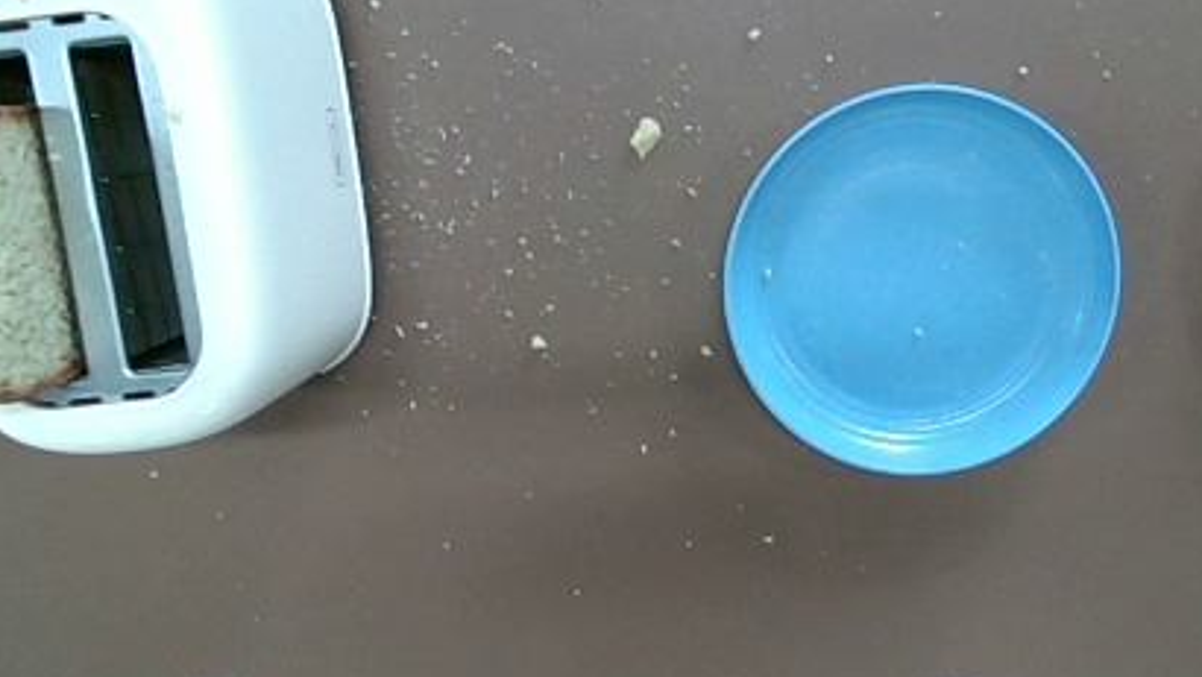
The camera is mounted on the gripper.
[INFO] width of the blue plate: 19.5cm.
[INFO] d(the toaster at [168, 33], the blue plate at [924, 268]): 36.5cm.
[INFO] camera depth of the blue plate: 58.0cm.
